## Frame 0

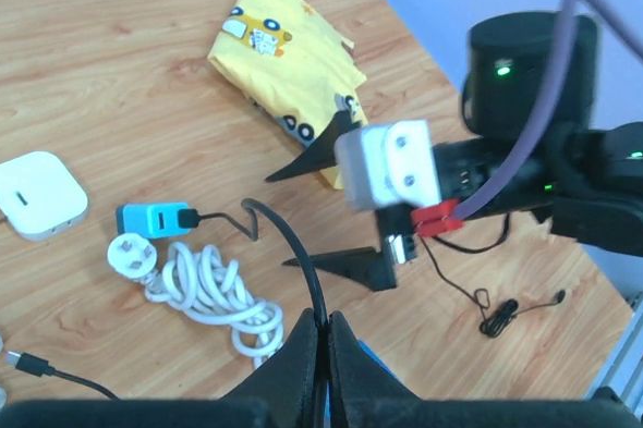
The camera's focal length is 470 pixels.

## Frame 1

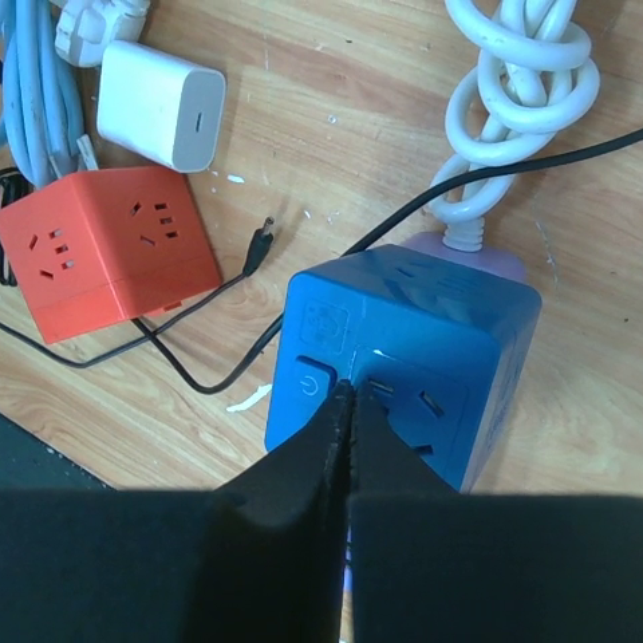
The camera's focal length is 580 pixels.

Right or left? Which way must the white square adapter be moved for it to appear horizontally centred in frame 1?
right
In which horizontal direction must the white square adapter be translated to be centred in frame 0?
right
